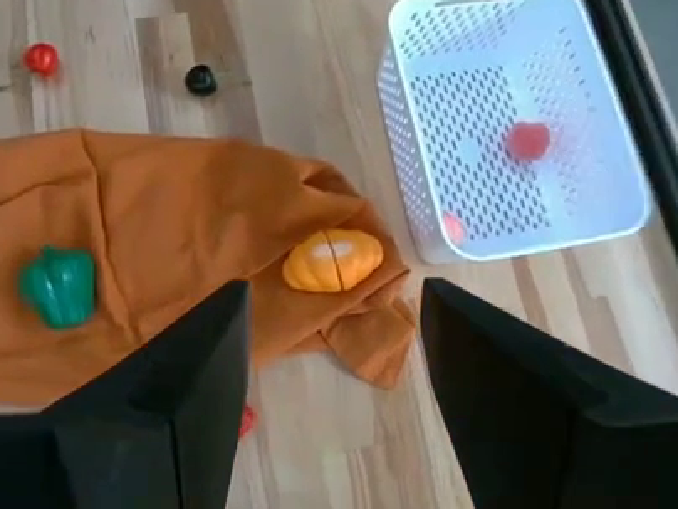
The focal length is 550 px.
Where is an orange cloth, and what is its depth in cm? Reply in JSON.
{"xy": [190, 212], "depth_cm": 41.6}
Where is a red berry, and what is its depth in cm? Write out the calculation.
Position in the image: (529, 133)
Opposite edges: (505, 141), (549, 141)
Size in pixels = 549 - 505 = 44 px
True size: about 3.3 cm
Distance = focal length * true size / size in pixels = 550 * 3.3 / 44 = 41.2 cm
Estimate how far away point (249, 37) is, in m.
0.463
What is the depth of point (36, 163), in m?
0.394
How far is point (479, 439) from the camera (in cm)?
8.1
